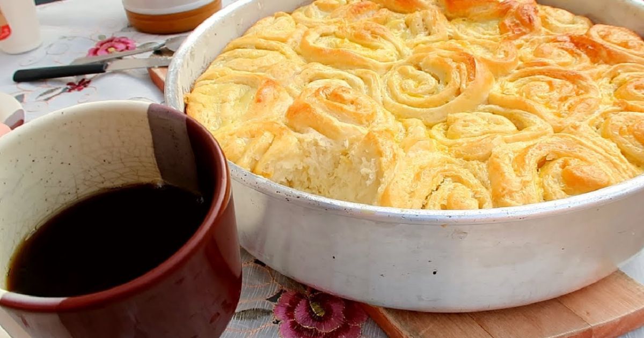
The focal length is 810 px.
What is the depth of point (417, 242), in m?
0.577
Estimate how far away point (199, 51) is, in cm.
79.4
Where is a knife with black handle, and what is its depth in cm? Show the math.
Pixel: (88, 68)
Edge pixels: (13, 76), (170, 60)
Size in the image = sqrt((170 - 13)**2 + (76 - 60)**2) = 158 px
Physical size ~ 18.0 cm
Depth = focal length * physical size / size in the image = 810 * 18.0 / 158 = 92.3 cm
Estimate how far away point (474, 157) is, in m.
0.665
